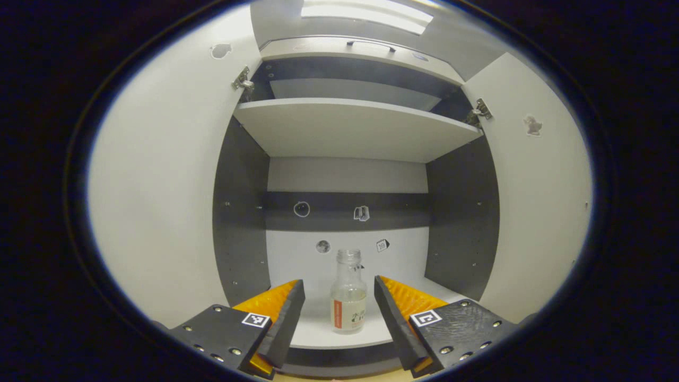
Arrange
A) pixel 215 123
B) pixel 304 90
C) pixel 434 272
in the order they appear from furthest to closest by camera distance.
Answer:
pixel 434 272 > pixel 304 90 > pixel 215 123

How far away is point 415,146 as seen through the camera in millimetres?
379

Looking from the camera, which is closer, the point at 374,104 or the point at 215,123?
the point at 215,123

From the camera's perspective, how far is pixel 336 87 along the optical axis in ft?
1.167

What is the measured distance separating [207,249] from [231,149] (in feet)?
0.594

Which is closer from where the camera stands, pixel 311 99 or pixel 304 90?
pixel 311 99

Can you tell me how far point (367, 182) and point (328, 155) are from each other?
0.140 m

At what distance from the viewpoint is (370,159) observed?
1.602 ft

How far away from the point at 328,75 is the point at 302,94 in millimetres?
107

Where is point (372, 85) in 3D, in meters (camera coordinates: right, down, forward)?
(0.086, -0.313, 0.341)

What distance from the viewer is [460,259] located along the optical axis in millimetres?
319

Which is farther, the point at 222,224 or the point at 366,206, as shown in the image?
the point at 366,206

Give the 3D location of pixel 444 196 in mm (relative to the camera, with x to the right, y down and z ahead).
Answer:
(300, 5, 417)

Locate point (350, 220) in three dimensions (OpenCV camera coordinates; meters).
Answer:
(0.033, 0.081, 0.457)

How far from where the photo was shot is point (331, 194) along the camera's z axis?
459mm

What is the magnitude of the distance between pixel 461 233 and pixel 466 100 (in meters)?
0.381

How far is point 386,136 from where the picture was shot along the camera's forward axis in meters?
0.340

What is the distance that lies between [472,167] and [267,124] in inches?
18.03

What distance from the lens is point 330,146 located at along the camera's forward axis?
39.9 cm

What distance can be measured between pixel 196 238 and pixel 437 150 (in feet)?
1.761

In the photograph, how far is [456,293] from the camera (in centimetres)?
29.3

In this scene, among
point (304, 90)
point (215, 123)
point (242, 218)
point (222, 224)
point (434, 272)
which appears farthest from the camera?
point (434, 272)

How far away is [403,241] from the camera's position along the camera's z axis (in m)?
0.470
